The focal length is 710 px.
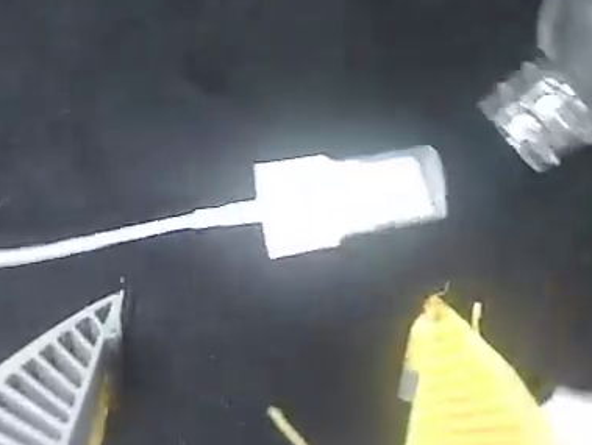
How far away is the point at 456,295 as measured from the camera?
0.21 meters

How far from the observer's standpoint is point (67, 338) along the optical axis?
0.12 meters

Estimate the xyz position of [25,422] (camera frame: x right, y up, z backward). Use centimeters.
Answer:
(-3.8, -2.8, -9.6)

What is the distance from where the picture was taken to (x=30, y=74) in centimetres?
19.8

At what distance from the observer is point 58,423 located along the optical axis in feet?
0.32

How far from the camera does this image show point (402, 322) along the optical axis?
21.3 centimetres

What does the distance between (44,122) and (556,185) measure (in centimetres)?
14.3

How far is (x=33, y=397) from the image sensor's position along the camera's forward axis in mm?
101

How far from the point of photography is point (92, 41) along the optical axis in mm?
193

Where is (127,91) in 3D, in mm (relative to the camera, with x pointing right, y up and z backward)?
(-48, 37, -197)

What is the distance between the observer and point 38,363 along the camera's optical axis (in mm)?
108

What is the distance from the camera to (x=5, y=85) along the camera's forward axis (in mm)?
199

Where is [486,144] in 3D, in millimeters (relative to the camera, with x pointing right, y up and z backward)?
(50, 21, -195)

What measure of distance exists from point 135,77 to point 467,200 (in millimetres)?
98
